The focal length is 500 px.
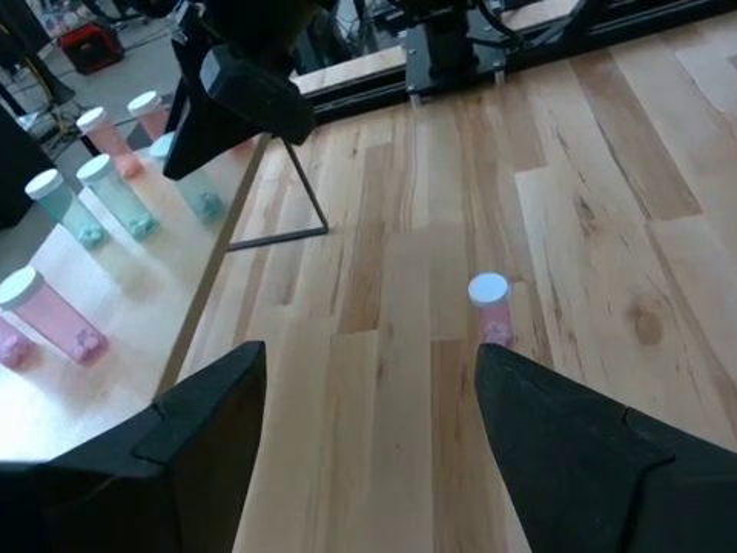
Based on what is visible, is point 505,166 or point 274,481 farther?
point 505,166

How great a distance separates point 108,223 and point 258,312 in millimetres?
164

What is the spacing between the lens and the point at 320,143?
2.253 ft

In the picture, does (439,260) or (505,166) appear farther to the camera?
(505,166)

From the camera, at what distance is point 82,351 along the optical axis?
291 millimetres

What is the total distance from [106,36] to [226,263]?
15.306 ft

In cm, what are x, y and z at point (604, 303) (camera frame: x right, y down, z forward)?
(17.8, 2.0, 38.8)

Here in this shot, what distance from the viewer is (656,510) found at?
0.194 ft

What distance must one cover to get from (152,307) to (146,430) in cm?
27.0

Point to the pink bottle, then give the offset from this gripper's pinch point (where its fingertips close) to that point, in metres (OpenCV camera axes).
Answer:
[492, 307], offset (0.082, 0.002, 0.239)

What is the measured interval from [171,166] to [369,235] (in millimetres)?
244

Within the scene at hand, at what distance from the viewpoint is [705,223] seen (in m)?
0.409

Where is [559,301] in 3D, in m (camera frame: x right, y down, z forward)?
(0.149, 0.020, 0.399)

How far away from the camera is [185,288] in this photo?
0.314 m

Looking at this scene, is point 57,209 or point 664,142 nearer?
point 57,209

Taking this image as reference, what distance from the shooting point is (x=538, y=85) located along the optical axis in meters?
0.614

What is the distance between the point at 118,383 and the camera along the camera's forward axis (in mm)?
276

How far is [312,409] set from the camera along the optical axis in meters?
0.401
